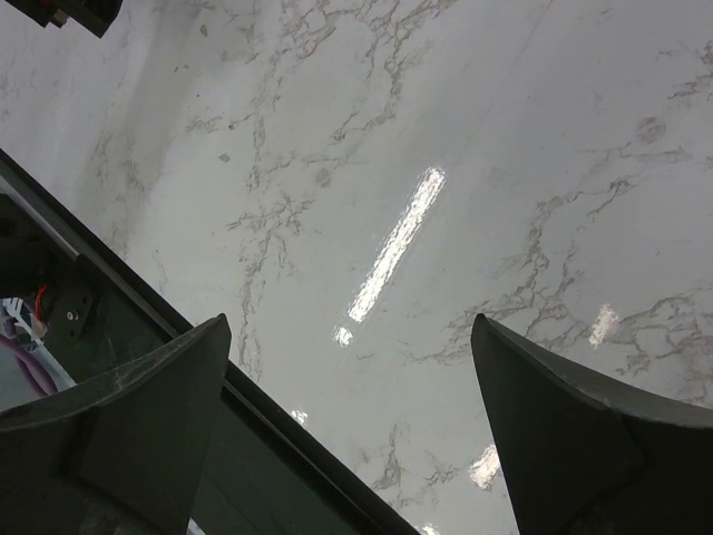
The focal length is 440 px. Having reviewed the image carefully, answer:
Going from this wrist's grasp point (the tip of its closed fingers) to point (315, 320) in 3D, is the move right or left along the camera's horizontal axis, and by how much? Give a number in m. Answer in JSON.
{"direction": "left", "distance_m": 0.026}

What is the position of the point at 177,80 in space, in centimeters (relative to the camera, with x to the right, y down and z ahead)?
(-14.8, -15.7, 36.2)

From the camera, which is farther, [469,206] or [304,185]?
[304,185]

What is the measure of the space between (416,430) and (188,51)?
343 mm

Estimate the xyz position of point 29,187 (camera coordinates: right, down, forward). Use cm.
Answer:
(-35.3, -8.8, 46.7)

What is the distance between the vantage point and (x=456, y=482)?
0.279m

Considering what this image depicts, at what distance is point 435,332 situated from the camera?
0.915ft

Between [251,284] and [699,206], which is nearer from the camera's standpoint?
[699,206]

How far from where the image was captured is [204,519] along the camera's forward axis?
372 millimetres

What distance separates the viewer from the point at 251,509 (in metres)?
0.349

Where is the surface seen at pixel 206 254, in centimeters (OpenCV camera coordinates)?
(-12.2, -1.2, 36.0)

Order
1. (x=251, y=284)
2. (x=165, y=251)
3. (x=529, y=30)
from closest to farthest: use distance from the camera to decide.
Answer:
(x=529, y=30)
(x=251, y=284)
(x=165, y=251)

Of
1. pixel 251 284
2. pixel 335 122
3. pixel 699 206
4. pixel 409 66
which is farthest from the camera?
pixel 251 284

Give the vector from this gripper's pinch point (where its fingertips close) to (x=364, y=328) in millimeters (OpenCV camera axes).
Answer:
(9, 20, 152)

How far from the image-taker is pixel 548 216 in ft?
0.806

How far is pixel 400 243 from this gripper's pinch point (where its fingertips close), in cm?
14.5

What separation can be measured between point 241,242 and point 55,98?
0.279 m

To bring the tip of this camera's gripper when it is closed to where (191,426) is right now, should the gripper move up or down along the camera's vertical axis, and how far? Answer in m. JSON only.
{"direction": "down", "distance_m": 0.021}

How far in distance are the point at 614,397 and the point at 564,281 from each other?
0.179 meters

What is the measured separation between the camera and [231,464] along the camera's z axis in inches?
14.05

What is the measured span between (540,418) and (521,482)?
0.023 metres

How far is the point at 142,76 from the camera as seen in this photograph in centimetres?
38.0

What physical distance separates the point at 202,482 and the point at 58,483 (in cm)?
35.2

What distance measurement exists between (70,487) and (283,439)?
291 mm

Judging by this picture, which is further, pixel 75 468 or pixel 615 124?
pixel 615 124

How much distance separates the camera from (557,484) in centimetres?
8.9

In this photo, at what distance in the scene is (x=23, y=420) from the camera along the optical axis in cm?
6.9
